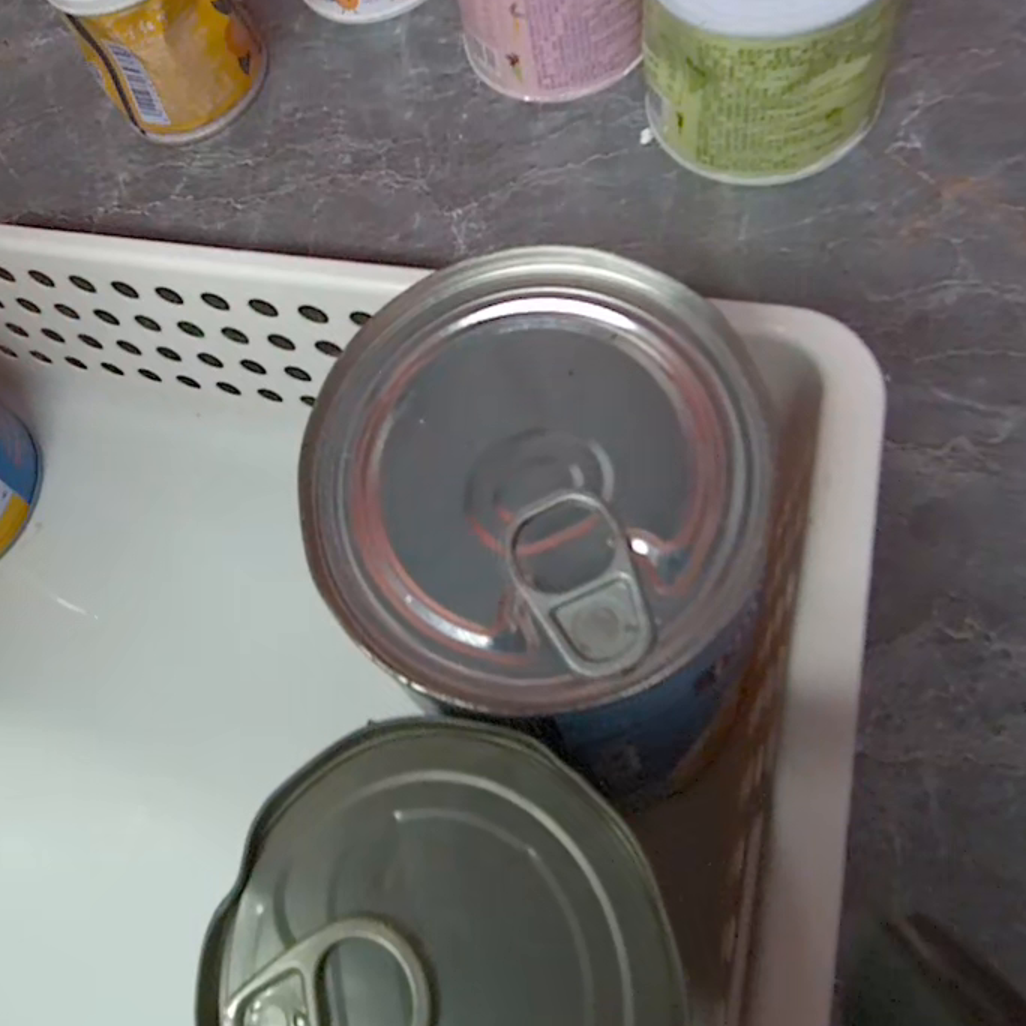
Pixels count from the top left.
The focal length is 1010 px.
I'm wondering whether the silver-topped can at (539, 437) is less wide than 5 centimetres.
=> No
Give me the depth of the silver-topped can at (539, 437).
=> Around 18.7 centimetres
